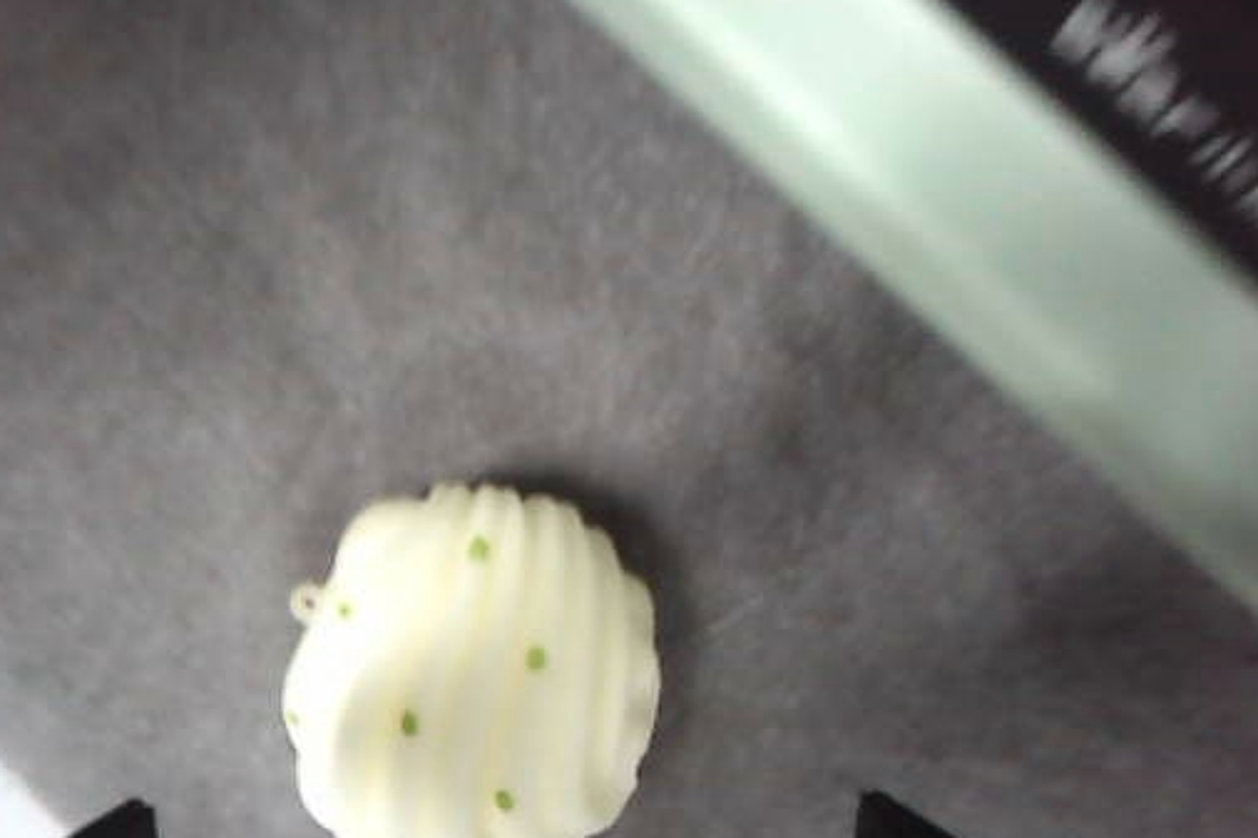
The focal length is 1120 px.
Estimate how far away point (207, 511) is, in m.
0.179
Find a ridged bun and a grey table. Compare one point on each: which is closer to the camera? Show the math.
Ridged bun: at (473, 680), depth ≈ 15.0 cm
Grey table: at (13, 349), depth ≈ 18.1 cm
Depths: 15.0 < 18.1
Closer: ridged bun
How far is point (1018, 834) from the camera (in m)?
0.165
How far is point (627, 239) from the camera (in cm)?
16.7
